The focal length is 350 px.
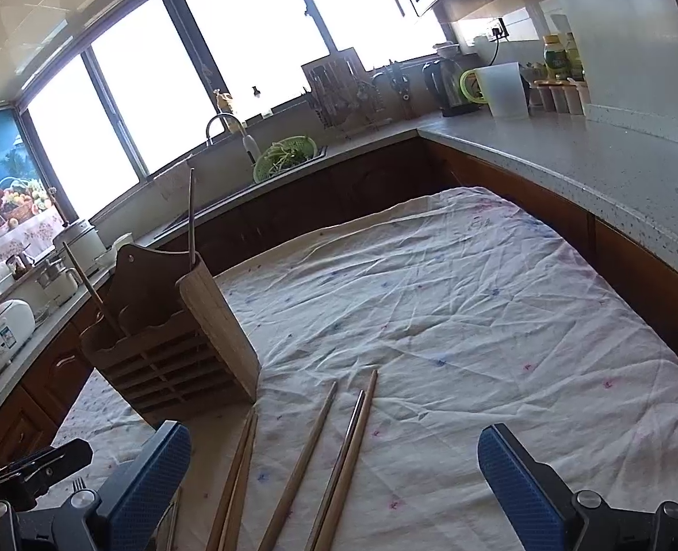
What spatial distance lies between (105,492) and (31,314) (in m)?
1.615

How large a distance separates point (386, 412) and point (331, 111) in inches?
58.40

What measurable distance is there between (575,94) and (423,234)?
65.0 centimetres

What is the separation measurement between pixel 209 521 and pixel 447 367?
22.9cm

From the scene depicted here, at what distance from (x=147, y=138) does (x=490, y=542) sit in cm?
233.8

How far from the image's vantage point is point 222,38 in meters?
1.597

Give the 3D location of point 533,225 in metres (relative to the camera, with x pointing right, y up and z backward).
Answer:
(0.248, 0.071, -0.405)

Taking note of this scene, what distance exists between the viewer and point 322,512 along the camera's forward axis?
0.194 m

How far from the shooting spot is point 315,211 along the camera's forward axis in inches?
51.63

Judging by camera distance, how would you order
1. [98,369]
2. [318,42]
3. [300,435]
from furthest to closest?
[318,42] → [98,369] → [300,435]

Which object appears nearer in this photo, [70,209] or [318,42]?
[318,42]

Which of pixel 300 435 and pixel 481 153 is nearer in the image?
pixel 300 435

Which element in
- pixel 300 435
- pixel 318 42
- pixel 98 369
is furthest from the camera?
pixel 318 42

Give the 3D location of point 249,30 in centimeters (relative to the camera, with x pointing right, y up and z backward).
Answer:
(-47.5, 138.7, -158.7)

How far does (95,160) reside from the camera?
184.1 centimetres

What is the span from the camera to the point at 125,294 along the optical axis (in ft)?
1.079

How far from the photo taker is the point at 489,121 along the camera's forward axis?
2.831 feet

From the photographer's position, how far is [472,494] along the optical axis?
0.556 feet

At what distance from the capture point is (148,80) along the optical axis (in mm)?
1674

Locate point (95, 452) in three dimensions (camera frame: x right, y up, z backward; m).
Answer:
(-0.316, -0.216, -0.334)

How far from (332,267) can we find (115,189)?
2118 mm

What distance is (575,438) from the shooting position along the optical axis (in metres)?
0.168

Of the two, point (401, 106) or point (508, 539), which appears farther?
point (401, 106)
